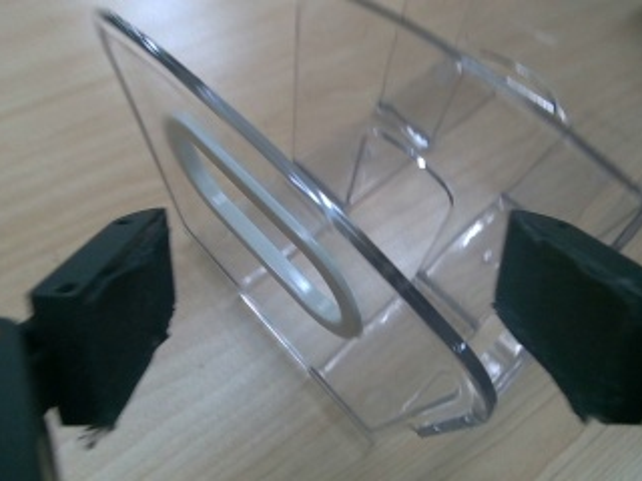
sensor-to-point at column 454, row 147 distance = 28.8 cm
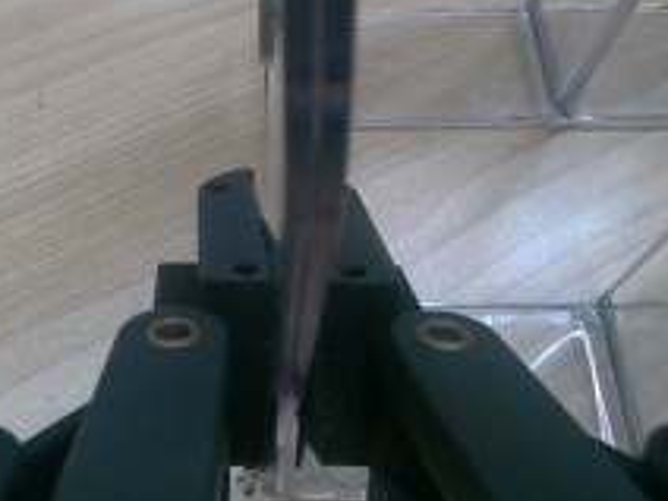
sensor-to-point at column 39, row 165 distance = 18.5 cm
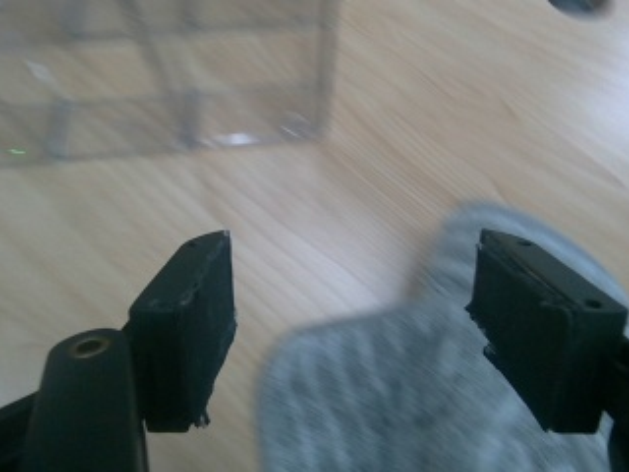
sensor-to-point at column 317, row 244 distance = 23.0 cm
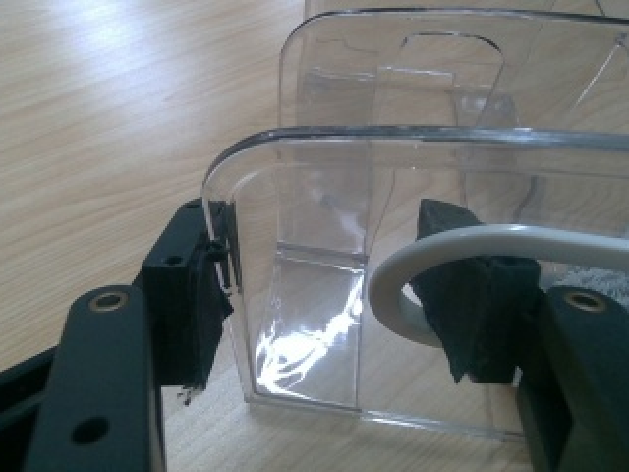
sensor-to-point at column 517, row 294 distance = 7.9 cm
